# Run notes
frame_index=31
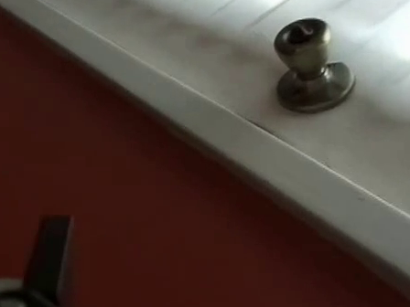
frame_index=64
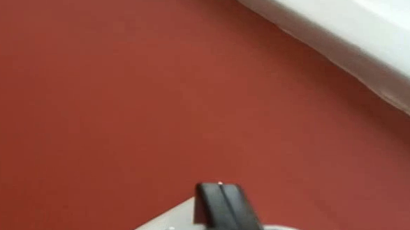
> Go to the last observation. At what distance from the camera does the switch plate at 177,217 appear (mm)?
272 mm
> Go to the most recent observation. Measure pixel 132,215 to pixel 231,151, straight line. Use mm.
70 mm
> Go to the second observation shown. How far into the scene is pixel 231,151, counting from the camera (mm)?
305 mm
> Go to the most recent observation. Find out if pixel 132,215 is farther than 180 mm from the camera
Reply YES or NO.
YES
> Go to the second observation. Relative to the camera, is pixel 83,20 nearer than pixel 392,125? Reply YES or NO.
NO
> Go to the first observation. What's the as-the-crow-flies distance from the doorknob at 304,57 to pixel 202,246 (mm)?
179 mm
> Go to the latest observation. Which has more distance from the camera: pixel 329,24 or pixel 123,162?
pixel 329,24
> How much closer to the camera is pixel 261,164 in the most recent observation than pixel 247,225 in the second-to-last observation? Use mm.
210 mm
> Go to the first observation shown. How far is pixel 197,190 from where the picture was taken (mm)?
544 mm
